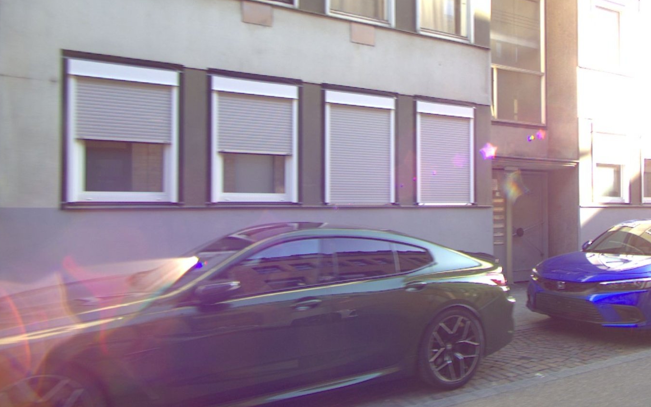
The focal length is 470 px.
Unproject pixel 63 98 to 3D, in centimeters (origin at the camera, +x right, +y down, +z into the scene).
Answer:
(-295, -114, 561)

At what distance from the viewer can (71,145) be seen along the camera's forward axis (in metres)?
5.69

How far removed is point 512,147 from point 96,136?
7.42 meters

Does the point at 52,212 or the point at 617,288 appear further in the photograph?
the point at 52,212

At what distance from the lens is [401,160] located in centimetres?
743

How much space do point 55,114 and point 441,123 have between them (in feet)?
17.8

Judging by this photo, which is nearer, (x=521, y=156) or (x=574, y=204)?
(x=521, y=156)

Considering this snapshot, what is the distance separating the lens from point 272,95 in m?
6.60

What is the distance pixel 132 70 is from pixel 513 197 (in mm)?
7314

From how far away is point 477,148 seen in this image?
316 inches

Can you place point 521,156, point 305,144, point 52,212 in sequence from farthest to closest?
point 521,156 → point 305,144 → point 52,212

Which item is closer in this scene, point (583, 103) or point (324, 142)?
point (324, 142)

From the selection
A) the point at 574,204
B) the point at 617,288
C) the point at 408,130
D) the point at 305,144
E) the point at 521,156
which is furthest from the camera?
the point at 574,204

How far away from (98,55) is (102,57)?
0.24ft

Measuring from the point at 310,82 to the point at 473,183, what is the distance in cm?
329

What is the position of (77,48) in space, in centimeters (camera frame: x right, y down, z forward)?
(-286, -173, 572)

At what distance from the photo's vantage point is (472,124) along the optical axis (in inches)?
314

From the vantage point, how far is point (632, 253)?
19.6 ft

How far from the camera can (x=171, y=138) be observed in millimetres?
6093

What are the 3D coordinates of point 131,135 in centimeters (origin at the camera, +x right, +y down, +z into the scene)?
(-232, -79, 591)

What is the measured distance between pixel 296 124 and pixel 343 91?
927 mm

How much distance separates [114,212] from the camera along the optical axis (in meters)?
5.83

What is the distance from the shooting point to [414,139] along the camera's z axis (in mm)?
7542
